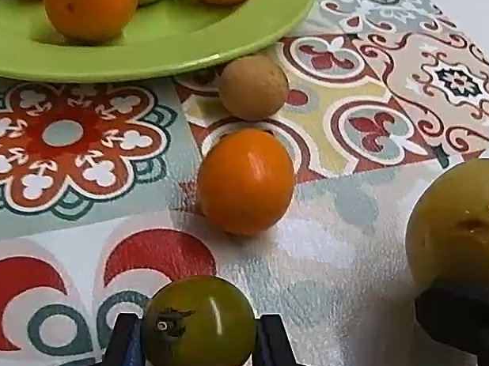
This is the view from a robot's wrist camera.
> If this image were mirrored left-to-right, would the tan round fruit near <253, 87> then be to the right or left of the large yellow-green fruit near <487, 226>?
Right
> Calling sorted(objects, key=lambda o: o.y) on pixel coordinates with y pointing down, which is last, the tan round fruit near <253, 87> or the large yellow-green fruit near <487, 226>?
The large yellow-green fruit
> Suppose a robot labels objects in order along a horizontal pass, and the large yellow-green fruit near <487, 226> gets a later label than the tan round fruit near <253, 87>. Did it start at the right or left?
Left
